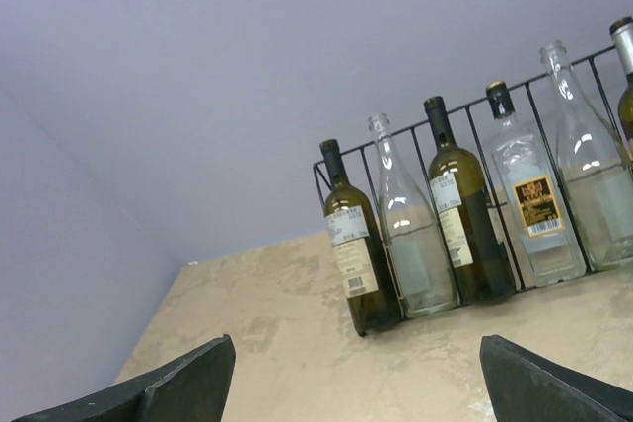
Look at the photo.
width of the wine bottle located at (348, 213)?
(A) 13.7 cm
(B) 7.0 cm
B
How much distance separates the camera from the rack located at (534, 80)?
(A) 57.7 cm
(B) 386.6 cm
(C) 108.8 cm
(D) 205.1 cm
A
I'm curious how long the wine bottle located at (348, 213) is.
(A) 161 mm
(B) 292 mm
B
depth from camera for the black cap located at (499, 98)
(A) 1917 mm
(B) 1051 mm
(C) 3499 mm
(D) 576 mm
D
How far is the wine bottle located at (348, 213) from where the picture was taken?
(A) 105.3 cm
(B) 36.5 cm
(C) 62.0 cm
C
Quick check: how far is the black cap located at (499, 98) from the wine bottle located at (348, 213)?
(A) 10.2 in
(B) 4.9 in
A
